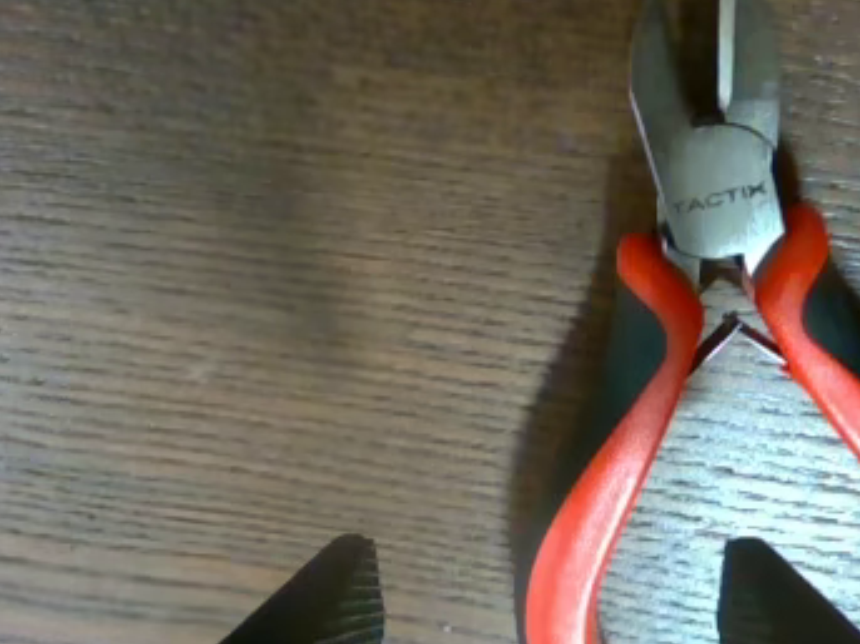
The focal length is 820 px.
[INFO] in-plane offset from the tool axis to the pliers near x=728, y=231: 2.1 cm to the right; 3.8 cm up
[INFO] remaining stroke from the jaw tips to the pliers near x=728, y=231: 1.5 cm
